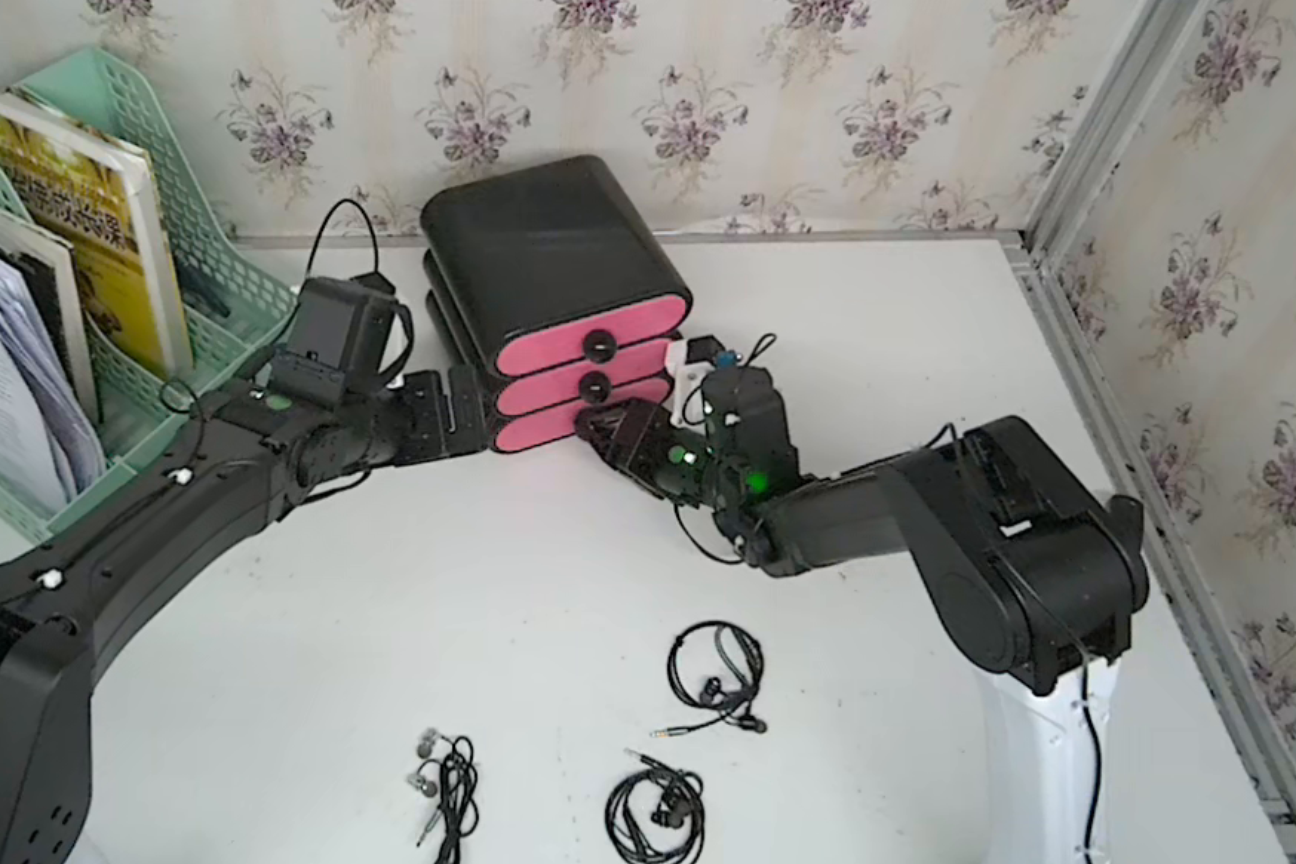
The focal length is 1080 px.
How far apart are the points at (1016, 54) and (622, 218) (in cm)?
45.5
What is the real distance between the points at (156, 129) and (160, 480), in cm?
56.3
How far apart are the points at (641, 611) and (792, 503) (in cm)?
22.4
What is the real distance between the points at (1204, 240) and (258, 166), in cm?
95.2
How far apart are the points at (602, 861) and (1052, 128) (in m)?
0.884
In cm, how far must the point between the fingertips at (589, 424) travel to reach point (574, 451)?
3.2
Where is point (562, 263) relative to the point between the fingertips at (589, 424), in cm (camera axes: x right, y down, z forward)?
-2.8, -15.1, -3.9
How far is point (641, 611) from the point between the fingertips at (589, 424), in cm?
18.3
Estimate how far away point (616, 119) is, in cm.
115.8
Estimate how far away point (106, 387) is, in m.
1.080
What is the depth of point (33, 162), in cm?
95.6
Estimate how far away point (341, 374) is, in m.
0.682
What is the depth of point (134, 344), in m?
1.052
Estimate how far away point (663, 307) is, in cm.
95.5
